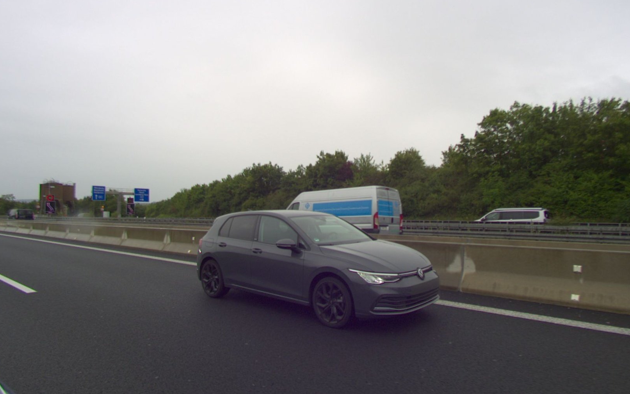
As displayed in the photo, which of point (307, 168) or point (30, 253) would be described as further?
point (307, 168)

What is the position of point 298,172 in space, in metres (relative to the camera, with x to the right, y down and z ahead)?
(-3.09, -4.48, 73.85)

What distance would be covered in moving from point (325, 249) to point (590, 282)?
3.89 meters

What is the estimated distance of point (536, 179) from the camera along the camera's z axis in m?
41.2

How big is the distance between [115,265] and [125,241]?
578cm

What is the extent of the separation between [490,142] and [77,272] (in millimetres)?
46346

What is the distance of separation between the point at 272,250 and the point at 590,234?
18.6 m

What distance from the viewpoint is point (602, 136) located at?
1520 inches

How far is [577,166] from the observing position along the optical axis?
4011 centimetres

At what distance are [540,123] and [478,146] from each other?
670 cm

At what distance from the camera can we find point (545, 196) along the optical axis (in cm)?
3951

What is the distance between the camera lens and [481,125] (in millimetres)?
47280

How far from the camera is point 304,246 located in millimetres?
5636

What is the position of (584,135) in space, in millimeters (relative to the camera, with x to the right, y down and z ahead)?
(27147, -6027, 39305)

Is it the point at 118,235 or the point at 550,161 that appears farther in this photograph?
the point at 550,161

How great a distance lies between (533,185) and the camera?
41.4m

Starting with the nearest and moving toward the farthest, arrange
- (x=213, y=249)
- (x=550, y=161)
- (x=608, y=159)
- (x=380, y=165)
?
(x=213, y=249) < (x=608, y=159) < (x=550, y=161) < (x=380, y=165)

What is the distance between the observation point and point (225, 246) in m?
6.20

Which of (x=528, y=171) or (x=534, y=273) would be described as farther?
(x=528, y=171)

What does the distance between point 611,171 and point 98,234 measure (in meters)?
41.3

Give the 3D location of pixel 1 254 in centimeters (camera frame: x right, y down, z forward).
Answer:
(-1154, 205, 1433)

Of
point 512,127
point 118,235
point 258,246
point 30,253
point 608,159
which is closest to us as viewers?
point 258,246

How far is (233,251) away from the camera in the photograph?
601 centimetres
